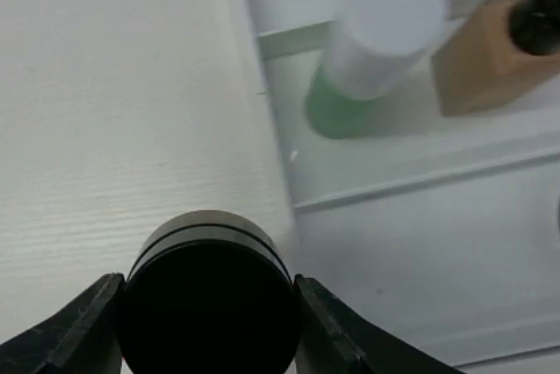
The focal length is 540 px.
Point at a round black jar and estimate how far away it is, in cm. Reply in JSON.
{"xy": [208, 329], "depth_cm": 13.0}
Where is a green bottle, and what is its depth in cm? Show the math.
Location: (361, 53)
Opposite edges: (331, 27), (409, 69)
Apparent size = √((409 - 331)² + (69 - 27)²) = 89 px
Actual size ≈ 2.8 cm
Depth = focal length × actual size / apparent size = 540 × 2.8 / 89 = 17.0 cm
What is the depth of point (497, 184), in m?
0.260
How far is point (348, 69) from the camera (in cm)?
17.4
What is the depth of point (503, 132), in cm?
26.0
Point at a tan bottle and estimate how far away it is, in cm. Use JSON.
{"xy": [490, 53], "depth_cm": 20.5}
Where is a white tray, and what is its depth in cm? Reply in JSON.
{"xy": [429, 258], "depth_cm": 26.0}
